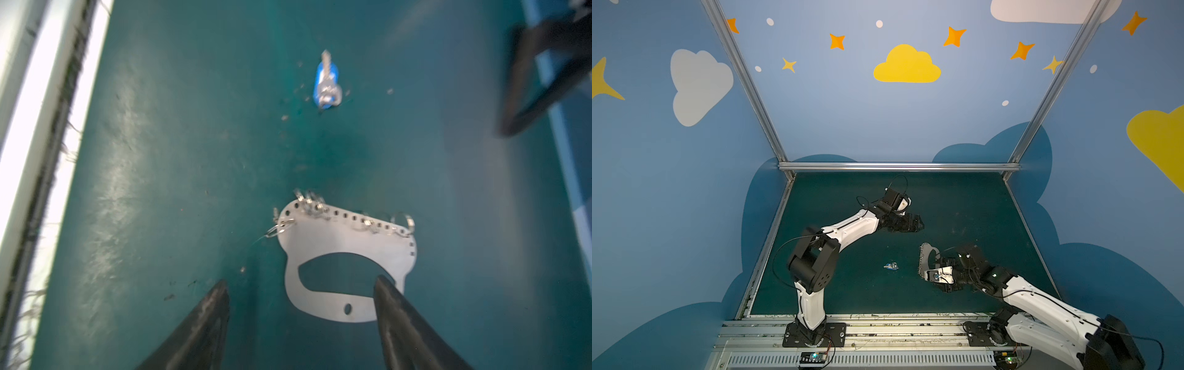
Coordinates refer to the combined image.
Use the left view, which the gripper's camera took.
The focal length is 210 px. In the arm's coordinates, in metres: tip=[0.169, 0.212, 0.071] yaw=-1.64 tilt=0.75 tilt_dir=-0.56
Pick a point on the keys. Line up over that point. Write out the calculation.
Keys: at (326, 84)
Going straight down, the gripper lands at: (258, 257)
Offset right in the picture ≈ 0.063 m
Offset up in the picture ≈ 0.146 m
Picture right, in the arm's axes = (cos(yaw), sin(yaw)) = (cos(-1.64), sin(-1.64)) = (-0.069, -0.998)
Picture up, in the arm's axes = (-sin(yaw), cos(yaw)) = (0.998, -0.069)
Move = offset right × picture right + offset up × picture up = 0.063 × (-0.069, -0.998) + 0.146 × (0.998, -0.069) = (0.141, -0.073) m
New position = tip + move = (0.169, 0.212) + (0.141, -0.073) = (0.310, 0.139) m
Length of the move = √(0.141² + (-0.073)²) = 0.159 m
Already lined up (within 0.02 m)? 0.159 ≥ 0.02, so no
